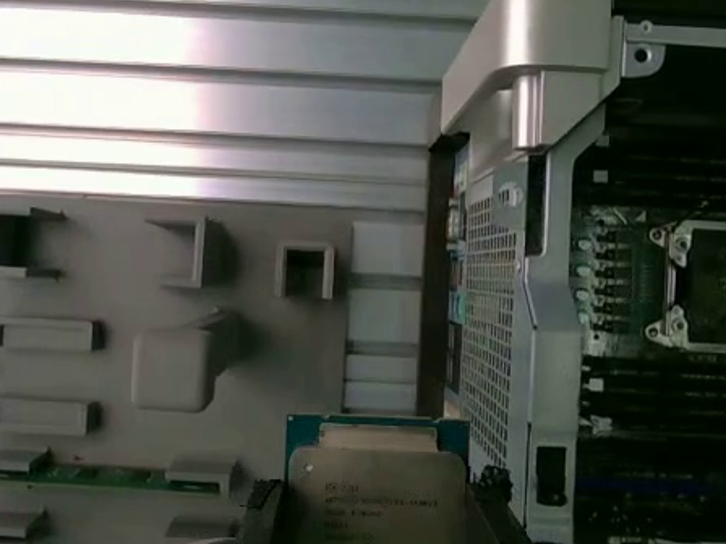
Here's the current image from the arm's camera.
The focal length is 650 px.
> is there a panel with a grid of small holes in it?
yes, there's a perforated metal panel on the side of the metal chassis.
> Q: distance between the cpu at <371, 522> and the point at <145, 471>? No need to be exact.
250 millimeters
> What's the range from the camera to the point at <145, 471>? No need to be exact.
363 millimeters
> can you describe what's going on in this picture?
a gripper at the bottom is holding a chip with a metal lid and a green-blue edge. on the right is an open metal chassis with dark slots and a socket on a circuit board. on the left is a grey board with several raised holders, in front of ridged metal surfaces.
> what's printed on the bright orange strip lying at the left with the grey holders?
the strip at the left is green, not bright orange, and i can't make out any print on it.
